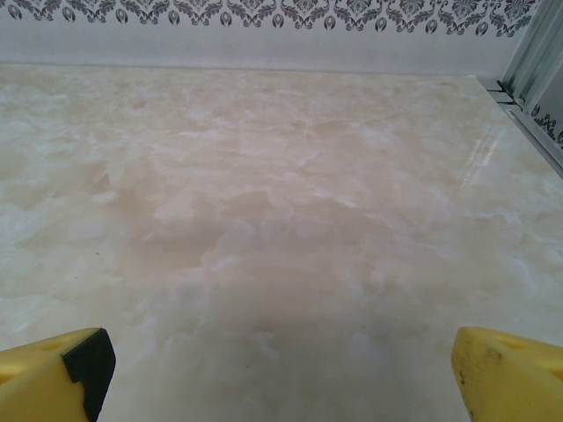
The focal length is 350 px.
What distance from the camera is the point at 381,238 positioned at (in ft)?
0.758

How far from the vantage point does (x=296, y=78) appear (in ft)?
1.272

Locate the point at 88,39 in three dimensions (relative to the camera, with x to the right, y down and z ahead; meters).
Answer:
(-0.231, -0.210, 0.409)

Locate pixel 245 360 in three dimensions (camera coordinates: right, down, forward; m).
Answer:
(-0.018, 0.073, 0.173)

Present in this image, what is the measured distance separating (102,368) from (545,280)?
24.4cm

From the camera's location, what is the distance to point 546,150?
0.331m

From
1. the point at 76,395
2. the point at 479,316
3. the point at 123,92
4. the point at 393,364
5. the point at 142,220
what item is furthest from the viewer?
the point at 123,92

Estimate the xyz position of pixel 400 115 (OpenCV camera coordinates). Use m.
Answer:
(0.118, -0.098, 0.341)

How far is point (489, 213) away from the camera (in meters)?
0.251

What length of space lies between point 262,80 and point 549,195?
29.0 cm

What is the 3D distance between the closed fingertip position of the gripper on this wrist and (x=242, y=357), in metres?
0.091

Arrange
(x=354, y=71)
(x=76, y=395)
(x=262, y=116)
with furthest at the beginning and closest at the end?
1. (x=354, y=71)
2. (x=262, y=116)
3. (x=76, y=395)

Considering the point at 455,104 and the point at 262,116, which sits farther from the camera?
the point at 455,104

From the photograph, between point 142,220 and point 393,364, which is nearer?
point 393,364

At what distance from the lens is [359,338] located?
18.3cm

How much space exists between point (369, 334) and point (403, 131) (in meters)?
0.209

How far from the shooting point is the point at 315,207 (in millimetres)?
249

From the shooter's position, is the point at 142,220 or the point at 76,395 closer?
the point at 76,395

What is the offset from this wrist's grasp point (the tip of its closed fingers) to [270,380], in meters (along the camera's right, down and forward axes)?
(-0.006, 0.045, 0.074)

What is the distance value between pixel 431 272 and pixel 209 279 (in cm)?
13.6

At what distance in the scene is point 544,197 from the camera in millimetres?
265

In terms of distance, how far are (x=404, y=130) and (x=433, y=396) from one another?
0.768 feet

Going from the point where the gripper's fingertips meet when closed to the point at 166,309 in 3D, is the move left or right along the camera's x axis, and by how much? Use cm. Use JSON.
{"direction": "left", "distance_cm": 6.4}

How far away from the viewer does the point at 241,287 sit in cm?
20.2

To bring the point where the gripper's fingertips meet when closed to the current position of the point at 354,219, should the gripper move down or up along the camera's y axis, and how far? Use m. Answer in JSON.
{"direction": "up", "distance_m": 0.032}

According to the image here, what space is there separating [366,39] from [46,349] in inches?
17.30

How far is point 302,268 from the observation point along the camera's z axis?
21.3 cm
